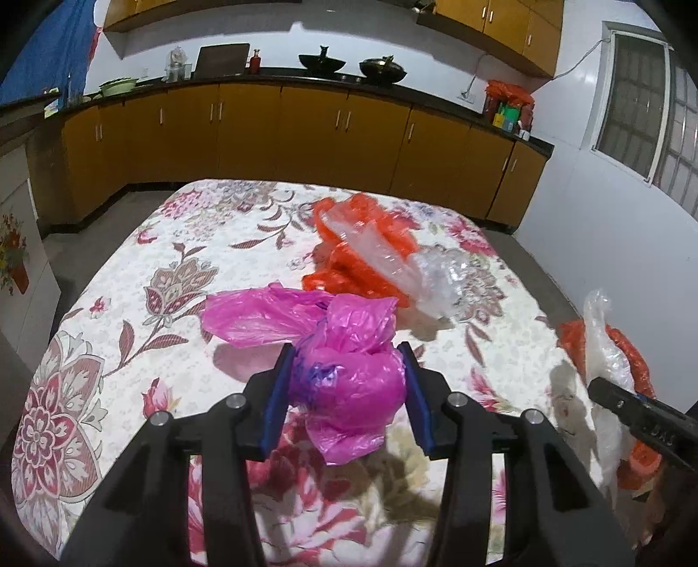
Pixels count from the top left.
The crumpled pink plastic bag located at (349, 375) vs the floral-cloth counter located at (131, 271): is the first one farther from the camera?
No.
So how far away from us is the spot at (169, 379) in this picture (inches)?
5.8 in.
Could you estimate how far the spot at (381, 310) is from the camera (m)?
0.117 m.
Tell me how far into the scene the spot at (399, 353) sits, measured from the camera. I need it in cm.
10.3 cm.
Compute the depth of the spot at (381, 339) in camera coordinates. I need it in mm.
106 mm.
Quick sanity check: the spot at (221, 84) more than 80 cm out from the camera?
Yes.
